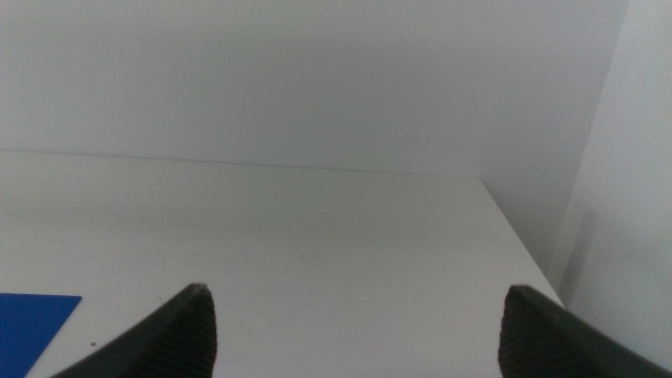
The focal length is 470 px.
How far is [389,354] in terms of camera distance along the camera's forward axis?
34.9 cm

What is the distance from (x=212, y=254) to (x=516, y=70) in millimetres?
445

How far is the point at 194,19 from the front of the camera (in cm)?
59.3

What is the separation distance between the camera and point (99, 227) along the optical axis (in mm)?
491

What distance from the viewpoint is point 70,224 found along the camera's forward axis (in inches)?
19.43

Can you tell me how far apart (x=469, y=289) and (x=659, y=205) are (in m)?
0.245

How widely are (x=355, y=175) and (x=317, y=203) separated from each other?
106 mm

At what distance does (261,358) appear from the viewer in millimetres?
338

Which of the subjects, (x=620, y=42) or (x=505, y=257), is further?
(x=620, y=42)

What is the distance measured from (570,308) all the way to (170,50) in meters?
0.641

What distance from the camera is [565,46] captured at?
0.605 meters

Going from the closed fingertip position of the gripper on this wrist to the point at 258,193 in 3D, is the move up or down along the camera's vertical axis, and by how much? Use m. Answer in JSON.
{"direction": "up", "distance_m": 0.029}

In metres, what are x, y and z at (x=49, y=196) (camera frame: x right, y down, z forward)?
(-0.319, 0.006, 0.544)

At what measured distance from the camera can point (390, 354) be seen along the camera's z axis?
34.9 centimetres

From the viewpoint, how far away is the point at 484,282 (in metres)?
0.442

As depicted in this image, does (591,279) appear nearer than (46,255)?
No

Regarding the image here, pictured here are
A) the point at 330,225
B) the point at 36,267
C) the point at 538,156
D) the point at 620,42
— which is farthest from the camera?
the point at 538,156

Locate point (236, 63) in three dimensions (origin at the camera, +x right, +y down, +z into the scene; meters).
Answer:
(-0.119, -0.165, 0.615)

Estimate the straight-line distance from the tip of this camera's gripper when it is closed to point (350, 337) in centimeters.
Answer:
25.7

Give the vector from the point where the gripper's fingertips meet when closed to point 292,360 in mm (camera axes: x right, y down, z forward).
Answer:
(-33, 88, 219)

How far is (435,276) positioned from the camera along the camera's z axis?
0.446 metres

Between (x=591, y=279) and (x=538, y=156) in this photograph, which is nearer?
(x=591, y=279)

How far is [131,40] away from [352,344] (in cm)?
47.6

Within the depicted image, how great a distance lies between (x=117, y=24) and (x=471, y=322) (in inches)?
21.16

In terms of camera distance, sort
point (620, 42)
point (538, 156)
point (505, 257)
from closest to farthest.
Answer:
point (505, 257) → point (620, 42) → point (538, 156)

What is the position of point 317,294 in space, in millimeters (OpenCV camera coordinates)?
(-10, 89, 410)

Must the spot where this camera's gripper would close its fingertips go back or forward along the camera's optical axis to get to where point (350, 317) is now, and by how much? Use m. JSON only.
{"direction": "forward", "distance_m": 0.265}
